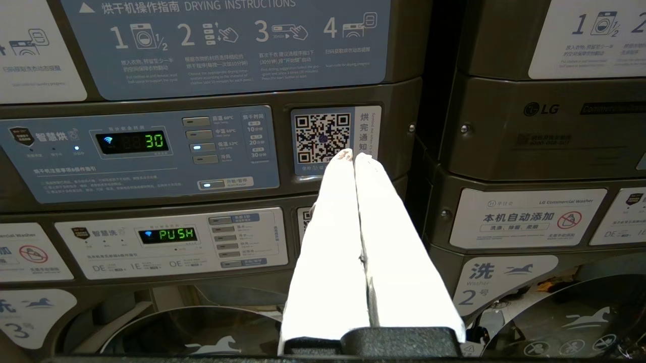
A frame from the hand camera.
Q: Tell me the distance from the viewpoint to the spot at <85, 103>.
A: Maybe 33.1 cm.
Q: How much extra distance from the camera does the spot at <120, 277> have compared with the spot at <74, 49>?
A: About 17.1 cm further away.
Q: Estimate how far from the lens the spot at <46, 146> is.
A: I'd say 35.6 cm.
